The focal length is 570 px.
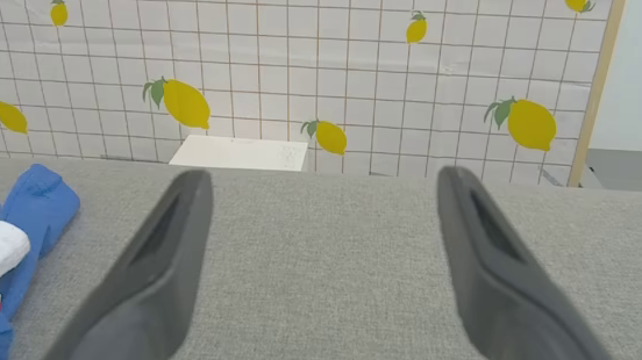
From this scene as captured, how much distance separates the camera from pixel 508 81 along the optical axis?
0.916 meters

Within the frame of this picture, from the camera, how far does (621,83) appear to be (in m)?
1.079

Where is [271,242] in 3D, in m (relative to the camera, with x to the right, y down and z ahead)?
(-0.034, 0.040, 0.377)

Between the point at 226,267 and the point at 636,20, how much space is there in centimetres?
98.2

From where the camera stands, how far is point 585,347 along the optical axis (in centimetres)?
7.0

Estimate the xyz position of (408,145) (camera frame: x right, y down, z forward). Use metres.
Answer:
(0.150, -0.062, 0.989)

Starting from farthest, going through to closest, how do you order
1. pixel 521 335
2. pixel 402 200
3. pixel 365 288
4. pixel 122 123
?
pixel 122 123 > pixel 402 200 > pixel 365 288 > pixel 521 335

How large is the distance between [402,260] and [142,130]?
76.8cm

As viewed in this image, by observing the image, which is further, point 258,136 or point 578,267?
point 258,136

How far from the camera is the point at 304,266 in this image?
1.164 feet

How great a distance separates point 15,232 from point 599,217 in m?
0.394

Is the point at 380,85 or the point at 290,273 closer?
the point at 290,273

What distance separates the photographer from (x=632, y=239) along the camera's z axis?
396mm

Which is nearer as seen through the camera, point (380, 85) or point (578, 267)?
point (578, 267)

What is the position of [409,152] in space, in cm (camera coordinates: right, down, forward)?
(15.3, -5.1, 99.6)

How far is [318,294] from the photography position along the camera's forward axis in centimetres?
33.2

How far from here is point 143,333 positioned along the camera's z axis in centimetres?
7.6

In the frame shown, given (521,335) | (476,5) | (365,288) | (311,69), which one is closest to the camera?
(521,335)

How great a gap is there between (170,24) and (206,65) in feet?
0.289

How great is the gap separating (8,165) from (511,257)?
511 millimetres

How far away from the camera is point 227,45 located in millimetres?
920

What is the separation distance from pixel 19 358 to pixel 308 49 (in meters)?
0.711

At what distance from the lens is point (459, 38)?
88.7 cm
